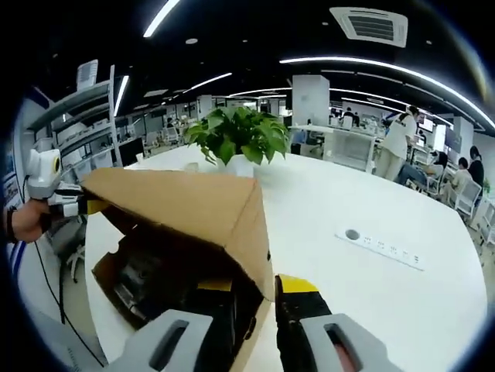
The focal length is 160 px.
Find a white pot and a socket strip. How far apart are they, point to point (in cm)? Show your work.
White pot: pixel (241, 167), depth: about 58.7 cm
Socket strip: pixel (383, 244), depth: about 31.7 cm
Offset across the image: about 44.8 cm
Depth offset = 58.7 - 31.7 = 27.0 cm
Distance = sqrt(offset across the image^2 + depth offset^2) = sqrt(44.8^2 + 27.0^2) = 52.3 cm
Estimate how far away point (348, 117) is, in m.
4.112
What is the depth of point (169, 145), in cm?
449.0
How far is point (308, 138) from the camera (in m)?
4.061
